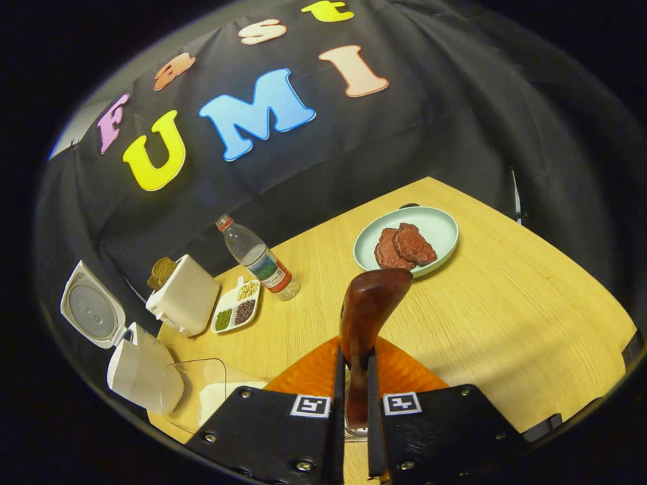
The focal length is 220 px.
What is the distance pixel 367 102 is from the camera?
550 millimetres

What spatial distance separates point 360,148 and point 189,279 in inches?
27.20

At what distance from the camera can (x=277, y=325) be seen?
0.387m

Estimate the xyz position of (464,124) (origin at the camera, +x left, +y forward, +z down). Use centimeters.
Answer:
(-44.7, 50.4, -45.9)

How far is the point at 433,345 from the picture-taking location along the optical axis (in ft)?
0.716

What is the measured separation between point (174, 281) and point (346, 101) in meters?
0.776

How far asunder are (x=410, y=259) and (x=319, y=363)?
0.955ft

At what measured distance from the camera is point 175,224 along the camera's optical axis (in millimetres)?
754

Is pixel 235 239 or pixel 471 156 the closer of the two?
pixel 235 239

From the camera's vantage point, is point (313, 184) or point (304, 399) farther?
point (313, 184)

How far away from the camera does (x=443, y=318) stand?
24.2cm

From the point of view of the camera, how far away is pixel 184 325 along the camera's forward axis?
44.2 cm

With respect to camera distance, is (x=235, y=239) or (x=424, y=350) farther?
(x=235, y=239)

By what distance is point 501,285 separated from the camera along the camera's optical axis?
8.73 inches

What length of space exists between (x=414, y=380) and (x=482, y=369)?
175 millimetres

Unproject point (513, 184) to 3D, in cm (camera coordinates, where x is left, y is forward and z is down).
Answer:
(-65.6, 51.7, -24.2)

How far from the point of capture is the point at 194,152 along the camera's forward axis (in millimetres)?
620

